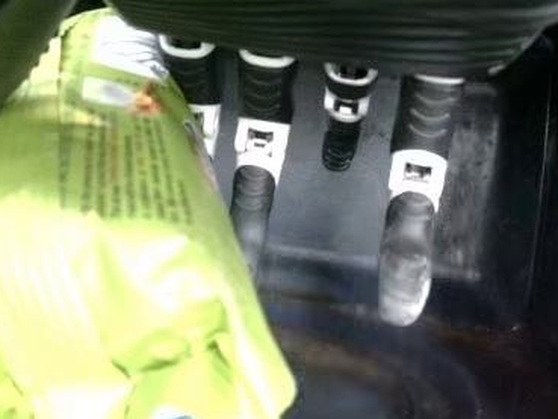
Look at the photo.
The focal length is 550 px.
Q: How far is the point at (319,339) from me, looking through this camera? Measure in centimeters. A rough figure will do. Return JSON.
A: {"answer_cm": 30}
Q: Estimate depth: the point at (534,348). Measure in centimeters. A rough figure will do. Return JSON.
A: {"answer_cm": 27}
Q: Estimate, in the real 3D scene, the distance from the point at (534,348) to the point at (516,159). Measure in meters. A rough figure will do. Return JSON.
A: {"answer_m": 0.13}
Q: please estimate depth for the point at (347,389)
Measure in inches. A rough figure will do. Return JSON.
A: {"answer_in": 9}
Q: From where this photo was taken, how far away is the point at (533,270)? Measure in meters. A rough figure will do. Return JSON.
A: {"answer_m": 0.31}
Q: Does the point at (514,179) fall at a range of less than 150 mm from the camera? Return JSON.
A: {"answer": false}
